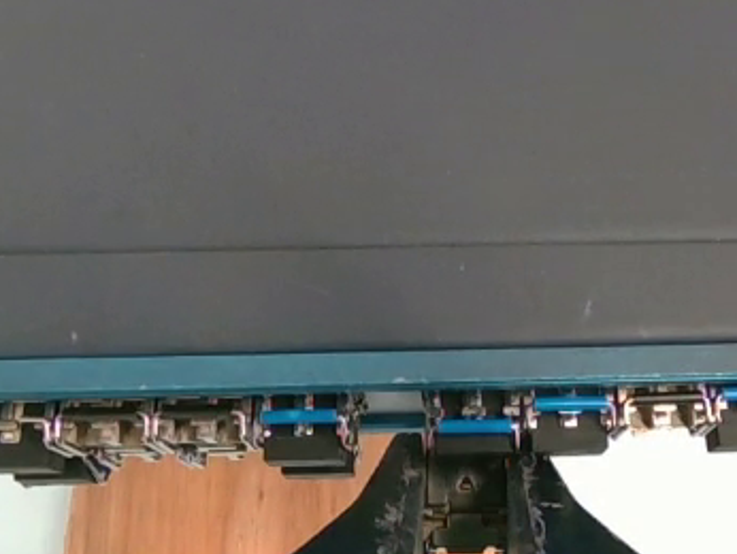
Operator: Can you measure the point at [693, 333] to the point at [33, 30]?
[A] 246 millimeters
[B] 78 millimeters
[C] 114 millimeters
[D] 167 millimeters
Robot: [C] 114 millimeters
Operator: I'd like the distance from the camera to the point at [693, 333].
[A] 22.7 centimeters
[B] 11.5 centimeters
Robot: [B] 11.5 centimeters
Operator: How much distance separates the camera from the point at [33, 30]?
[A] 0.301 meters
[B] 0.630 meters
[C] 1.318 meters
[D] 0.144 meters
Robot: [D] 0.144 meters
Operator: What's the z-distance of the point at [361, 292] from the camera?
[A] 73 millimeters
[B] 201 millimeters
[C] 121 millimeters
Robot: [C] 121 millimeters
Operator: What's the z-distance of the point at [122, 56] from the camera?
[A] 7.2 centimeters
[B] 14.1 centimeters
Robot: [B] 14.1 centimeters
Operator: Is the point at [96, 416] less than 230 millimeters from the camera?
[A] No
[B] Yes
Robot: [B] Yes
